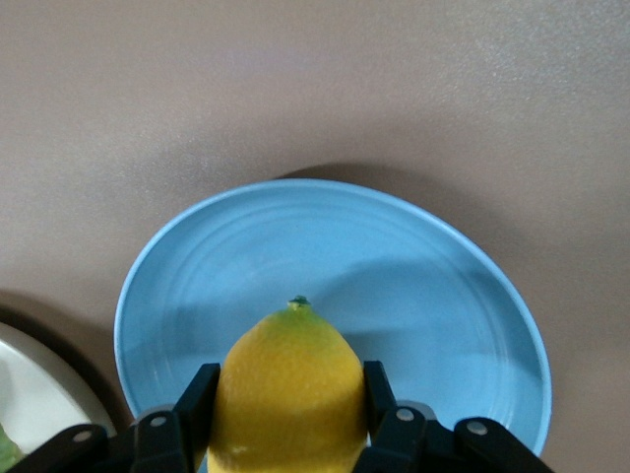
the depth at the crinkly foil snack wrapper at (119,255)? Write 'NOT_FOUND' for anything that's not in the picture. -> NOT_FOUND
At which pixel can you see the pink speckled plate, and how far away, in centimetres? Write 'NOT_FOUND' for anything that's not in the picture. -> NOT_FOUND
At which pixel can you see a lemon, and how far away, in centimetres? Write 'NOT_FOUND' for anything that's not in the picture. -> (286,395), 11.6 centimetres
